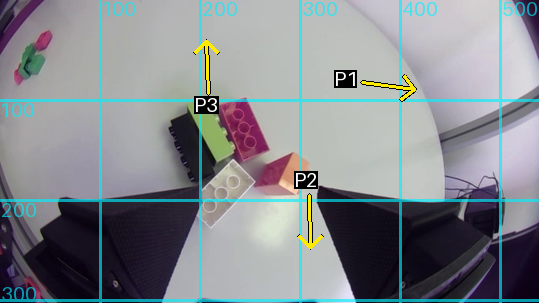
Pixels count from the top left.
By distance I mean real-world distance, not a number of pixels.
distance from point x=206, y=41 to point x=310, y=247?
Approx. 0.302 metres.
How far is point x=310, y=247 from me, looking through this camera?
Approx. 0.203 metres.
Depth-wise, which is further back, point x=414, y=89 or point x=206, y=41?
Point x=414, y=89.
